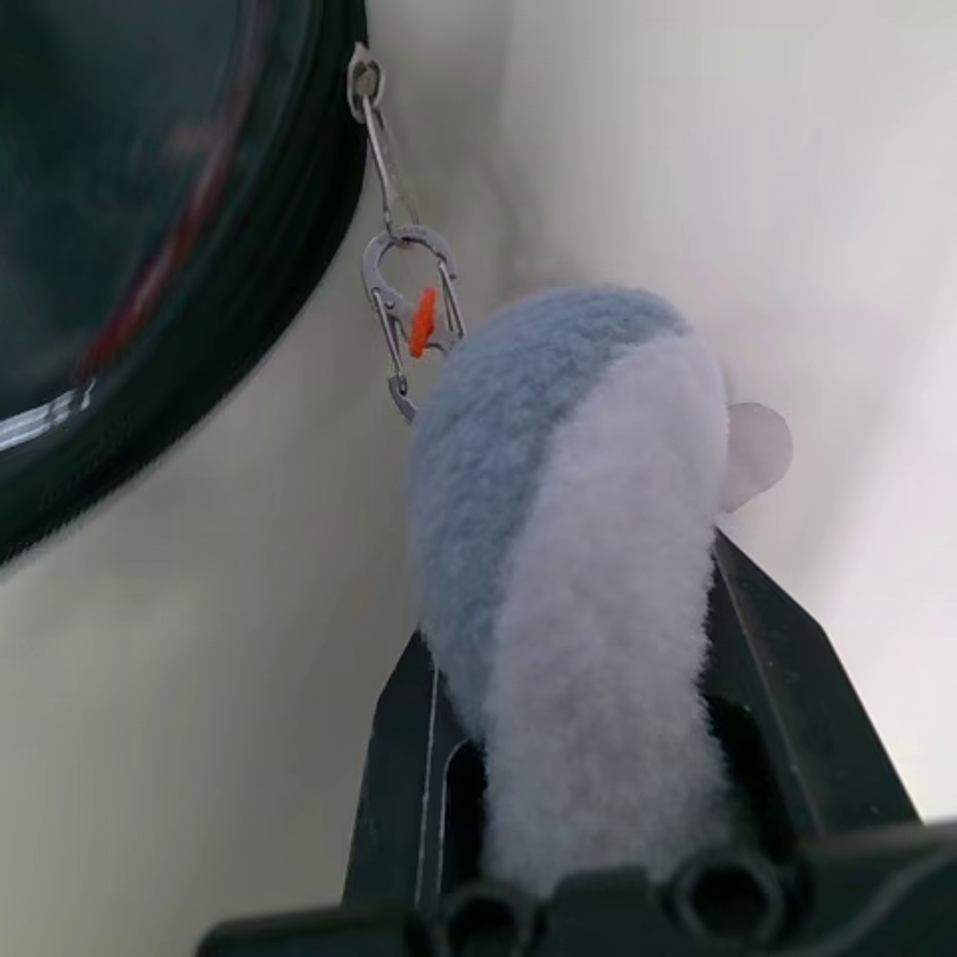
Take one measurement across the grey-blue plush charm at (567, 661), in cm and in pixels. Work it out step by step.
True size: about 5.2 cm
Endpoints: (532, 891), (624, 290)
Size in pixels = sqrt((624 - 532)^2 + (891 - 290)^2) = 608 px
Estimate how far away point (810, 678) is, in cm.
6.2
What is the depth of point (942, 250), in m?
0.149
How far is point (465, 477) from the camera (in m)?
0.065
